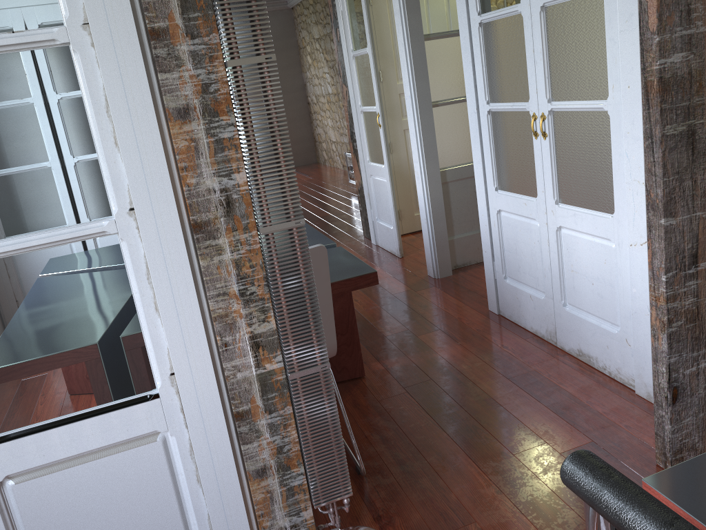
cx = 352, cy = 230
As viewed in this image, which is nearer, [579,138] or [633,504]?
[633,504]

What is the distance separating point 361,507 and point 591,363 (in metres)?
1.29

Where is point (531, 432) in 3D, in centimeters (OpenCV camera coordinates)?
(69, 78, 235)

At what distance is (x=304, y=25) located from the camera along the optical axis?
10.3 meters

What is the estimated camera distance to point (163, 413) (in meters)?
1.54

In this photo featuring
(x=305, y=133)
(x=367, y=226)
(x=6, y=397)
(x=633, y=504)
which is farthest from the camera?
(x=305, y=133)

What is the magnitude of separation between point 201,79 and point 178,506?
3.61ft

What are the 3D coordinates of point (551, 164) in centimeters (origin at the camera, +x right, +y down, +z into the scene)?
(88, -29, 271)

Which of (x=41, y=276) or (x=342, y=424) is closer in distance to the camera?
(x=41, y=276)

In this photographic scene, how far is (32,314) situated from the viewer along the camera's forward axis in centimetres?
141

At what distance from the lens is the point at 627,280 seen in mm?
2411

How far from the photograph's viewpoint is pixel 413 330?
3.43 m

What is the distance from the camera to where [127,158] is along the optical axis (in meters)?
1.40

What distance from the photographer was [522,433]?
92.6 inches

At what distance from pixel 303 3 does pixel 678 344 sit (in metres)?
9.34

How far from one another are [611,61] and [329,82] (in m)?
7.81

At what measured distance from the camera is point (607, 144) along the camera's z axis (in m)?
2.37

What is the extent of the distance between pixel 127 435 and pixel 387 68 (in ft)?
13.6

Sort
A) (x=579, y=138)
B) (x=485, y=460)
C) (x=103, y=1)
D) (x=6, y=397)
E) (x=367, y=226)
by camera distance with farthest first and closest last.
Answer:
1. (x=367, y=226)
2. (x=579, y=138)
3. (x=485, y=460)
4. (x=6, y=397)
5. (x=103, y=1)

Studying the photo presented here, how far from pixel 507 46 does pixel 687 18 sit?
1.20 meters

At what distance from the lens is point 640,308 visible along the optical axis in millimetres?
2357

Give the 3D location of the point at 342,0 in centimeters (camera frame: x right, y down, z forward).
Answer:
(-8, -180, 476)

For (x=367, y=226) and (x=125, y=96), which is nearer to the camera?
(x=125, y=96)
